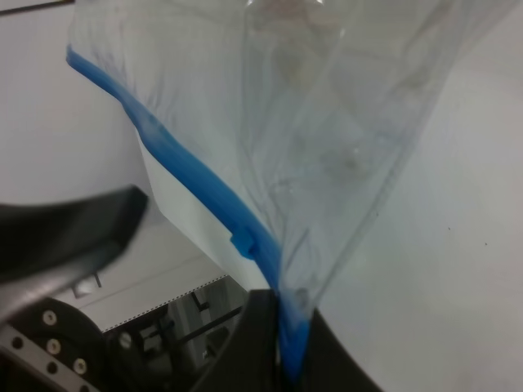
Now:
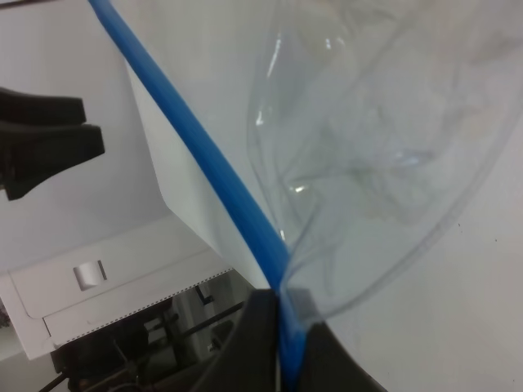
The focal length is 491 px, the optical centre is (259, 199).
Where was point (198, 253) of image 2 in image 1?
[193, 260]
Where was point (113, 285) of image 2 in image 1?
[108, 292]
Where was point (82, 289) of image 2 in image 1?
[76, 297]
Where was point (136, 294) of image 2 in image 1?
[132, 302]
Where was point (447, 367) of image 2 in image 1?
[438, 373]
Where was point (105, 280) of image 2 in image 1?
[100, 288]
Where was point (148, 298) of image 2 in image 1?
[143, 306]
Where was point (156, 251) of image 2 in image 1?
[151, 259]
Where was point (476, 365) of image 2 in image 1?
[467, 372]
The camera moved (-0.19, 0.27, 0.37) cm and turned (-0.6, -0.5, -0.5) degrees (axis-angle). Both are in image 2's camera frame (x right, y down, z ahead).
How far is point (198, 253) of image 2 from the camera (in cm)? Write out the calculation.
Match in image 1: (193, 260)
Lens distortion: small
Without the rotation = (193, 260) rotated by (0.6, 0.5, 0.5) degrees = (197, 254)
Parallax in x = 197 − 198 = -1 px, too small to triangulate
Depth by eye ≈ 130.5 cm
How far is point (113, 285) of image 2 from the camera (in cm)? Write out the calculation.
Match in image 1: (108, 292)
Lens distortion: small
Without the rotation = (108, 292) rotated by (0.6, 0.5, 0.5) degrees = (112, 285)
Parallax in x = 112 − 113 = -1 px, too small to triangulate
Depth by eye ≈ 123.0 cm
